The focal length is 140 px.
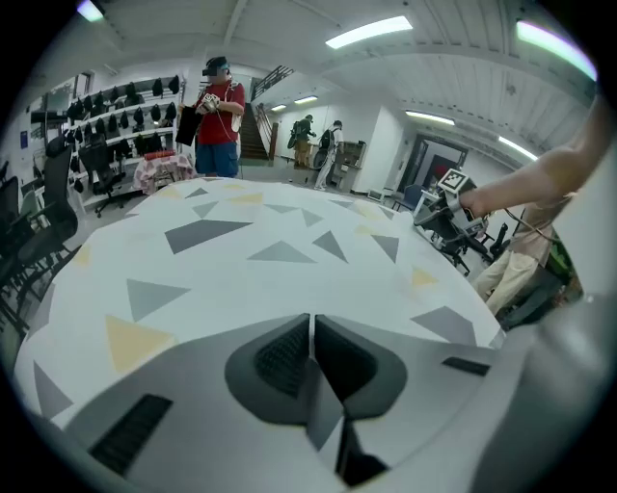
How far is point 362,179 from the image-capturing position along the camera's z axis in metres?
3.620

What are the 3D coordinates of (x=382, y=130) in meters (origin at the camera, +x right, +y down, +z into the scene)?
(1.784, -3.076, 2.924)

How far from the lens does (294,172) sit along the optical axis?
3.438m

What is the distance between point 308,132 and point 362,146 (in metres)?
1.564

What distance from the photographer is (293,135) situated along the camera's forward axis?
3516 millimetres

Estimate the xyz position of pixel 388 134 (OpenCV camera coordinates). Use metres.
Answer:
(2.084, -3.168, 3.108)

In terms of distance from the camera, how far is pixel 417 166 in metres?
4.459

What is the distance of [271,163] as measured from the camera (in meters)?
4.363

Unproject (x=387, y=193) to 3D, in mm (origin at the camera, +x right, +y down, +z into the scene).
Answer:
(2567, -1967, 4547)

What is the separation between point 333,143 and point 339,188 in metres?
1.173

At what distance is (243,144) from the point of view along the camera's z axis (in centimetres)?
400.0

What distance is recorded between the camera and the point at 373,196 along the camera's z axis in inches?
153.55

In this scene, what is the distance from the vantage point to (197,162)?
45.14 inches

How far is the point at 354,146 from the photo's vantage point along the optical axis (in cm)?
322.5
